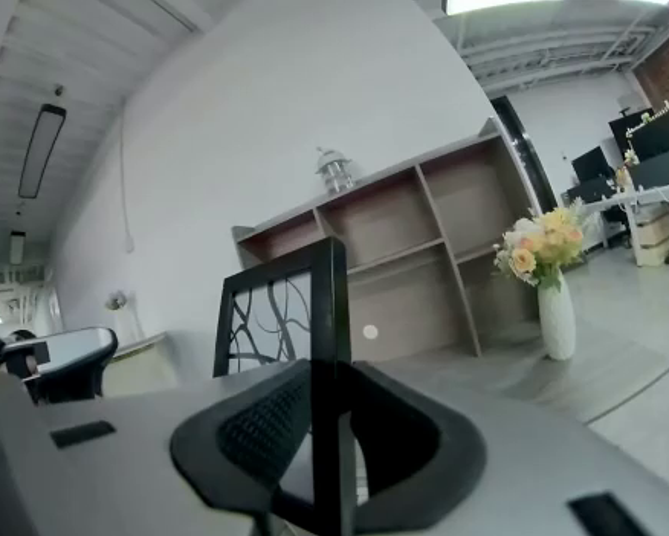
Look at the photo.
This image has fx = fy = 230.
Looking at the spot at [246, 298] and the spot at [275, 387], the camera sits closer to the spot at [275, 387].
In this image, the depth of the spot at [400, 290] is roughly 728 mm.
The estimated distance from the spot at [275, 387] to the spot at [385, 135] is 810 mm.
From the camera's viewpoint, the closer of the spot at [255, 225] and the spot at [385, 135] is the spot at [385, 135].
